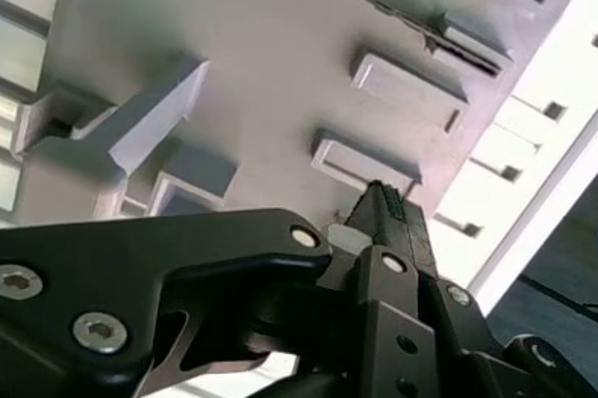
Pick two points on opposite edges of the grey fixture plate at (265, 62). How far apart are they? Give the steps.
Physical span ≈ 24.0 cm
Endpoints: (46, 62), (527, 62)
Apparent span = 527 − 46 = 481 px
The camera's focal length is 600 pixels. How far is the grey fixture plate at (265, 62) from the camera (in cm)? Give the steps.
Depth = focal length × physical span / apparent span = 600 × 24.0 / 481 = 29.9 cm
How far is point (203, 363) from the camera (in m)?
0.110
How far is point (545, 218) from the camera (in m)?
0.341
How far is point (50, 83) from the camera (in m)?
0.307
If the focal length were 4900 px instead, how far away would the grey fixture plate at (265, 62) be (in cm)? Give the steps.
Depth = focal length × physical span / apparent span = 4900 × 24.0 / 481 = 244.5 cm
